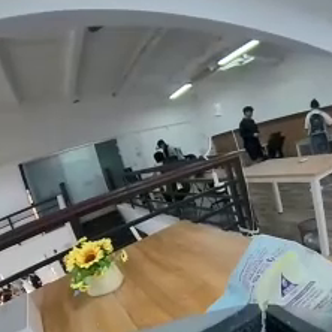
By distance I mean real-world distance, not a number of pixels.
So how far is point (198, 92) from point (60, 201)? 15.7 feet
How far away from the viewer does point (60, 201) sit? 19.1 feet
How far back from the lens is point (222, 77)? 19.8 feet
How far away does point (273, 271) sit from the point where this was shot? 0.3 feet
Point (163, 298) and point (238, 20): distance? 7.3 feet
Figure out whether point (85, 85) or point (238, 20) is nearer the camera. Point (238, 20)
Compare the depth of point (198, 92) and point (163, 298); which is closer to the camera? Point (163, 298)
